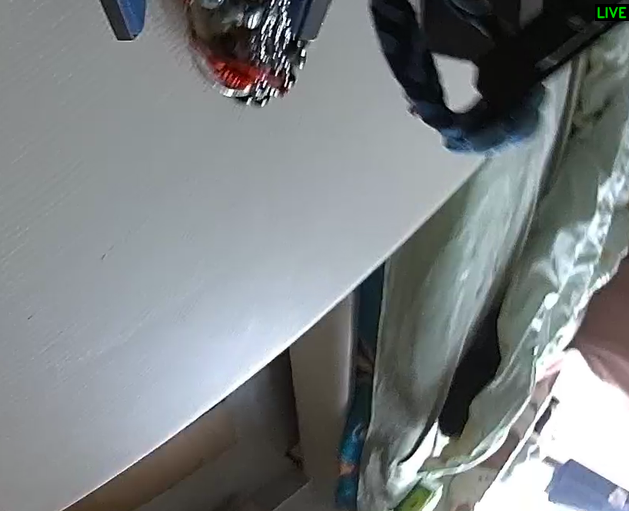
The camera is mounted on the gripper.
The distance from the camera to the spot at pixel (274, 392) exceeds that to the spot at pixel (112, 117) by 44.5 in.
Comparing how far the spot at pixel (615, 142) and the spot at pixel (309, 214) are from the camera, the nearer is the spot at pixel (309, 214).
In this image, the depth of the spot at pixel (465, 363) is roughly 29.9 in.
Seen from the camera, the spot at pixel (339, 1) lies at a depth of 7.2 in.
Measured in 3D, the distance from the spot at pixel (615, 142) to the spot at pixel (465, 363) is 20.8 in.
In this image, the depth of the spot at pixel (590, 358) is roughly 66.3 in.
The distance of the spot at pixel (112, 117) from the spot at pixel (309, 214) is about 4.7 in.
